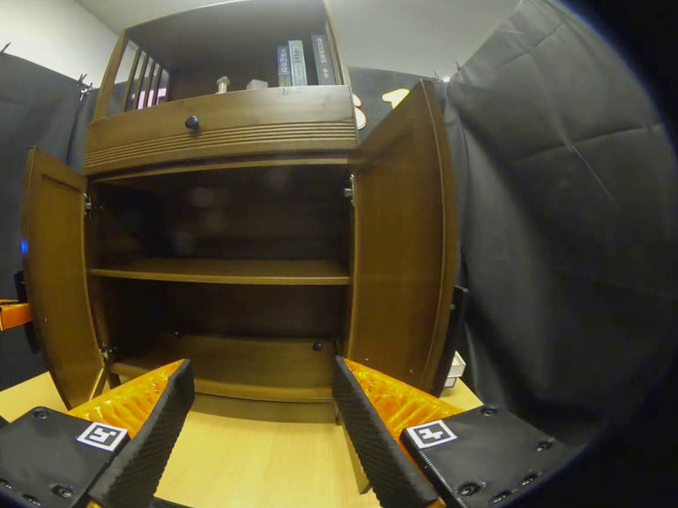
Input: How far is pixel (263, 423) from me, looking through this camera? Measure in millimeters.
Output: Depth: 167 millimeters.
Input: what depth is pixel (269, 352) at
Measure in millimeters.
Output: 251 millimeters from the camera.
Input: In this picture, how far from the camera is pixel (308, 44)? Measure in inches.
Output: I'd estimate 7.7 inches.
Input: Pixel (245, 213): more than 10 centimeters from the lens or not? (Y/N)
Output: Y
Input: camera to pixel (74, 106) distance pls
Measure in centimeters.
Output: 25.9 centimeters or so.
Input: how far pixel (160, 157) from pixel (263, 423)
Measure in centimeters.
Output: ~22.0 centimeters
